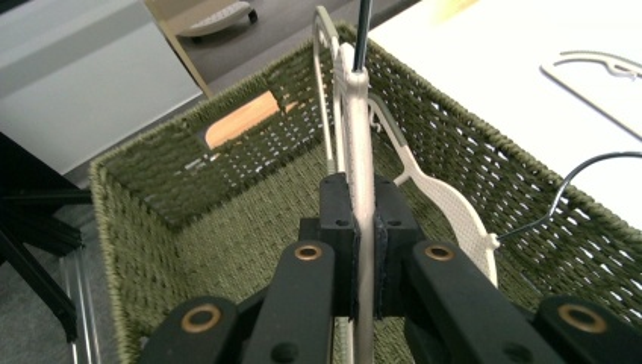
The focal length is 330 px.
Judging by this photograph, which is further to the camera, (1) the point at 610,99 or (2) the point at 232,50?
(2) the point at 232,50

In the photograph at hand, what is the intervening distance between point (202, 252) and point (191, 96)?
123.5 cm

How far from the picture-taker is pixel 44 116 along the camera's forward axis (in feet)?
3.780

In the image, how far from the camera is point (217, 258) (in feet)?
1.088

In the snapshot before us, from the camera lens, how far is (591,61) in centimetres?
36.8

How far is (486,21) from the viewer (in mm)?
444

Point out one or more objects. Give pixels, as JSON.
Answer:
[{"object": "cream hanger", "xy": [356, 152]}]

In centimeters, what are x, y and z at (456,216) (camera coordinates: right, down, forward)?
(8.4, 2.1, 20.5)

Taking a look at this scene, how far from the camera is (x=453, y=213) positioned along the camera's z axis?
208 millimetres

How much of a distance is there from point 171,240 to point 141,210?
0.170 feet

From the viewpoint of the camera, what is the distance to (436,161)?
285mm

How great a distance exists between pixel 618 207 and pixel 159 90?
143.1 centimetres

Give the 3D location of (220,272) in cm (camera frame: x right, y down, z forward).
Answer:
(-10.0, 8.9, 32.3)

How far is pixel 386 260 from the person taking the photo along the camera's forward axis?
0.080 meters

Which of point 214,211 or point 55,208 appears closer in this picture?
point 214,211

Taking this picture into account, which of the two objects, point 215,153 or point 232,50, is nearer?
point 215,153

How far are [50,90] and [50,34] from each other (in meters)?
0.189

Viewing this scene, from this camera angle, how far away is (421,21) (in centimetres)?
50.0
